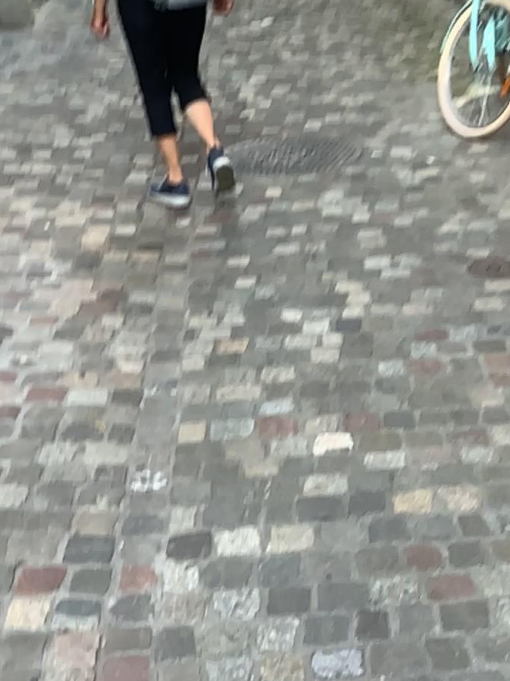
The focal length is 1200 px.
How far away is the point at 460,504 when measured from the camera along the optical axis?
9.27ft

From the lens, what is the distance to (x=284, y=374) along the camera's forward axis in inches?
142

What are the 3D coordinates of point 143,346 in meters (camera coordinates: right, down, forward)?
(-0.35, 0.02, 3.86)

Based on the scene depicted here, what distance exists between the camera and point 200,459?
3.16 m

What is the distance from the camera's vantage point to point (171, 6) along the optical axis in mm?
4634

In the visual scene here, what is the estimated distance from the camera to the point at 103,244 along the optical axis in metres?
4.82

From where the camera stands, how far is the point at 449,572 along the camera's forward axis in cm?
257

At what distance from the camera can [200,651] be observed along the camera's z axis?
2.40 meters

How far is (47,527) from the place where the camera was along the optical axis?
9.43ft

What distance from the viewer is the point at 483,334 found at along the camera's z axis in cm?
376
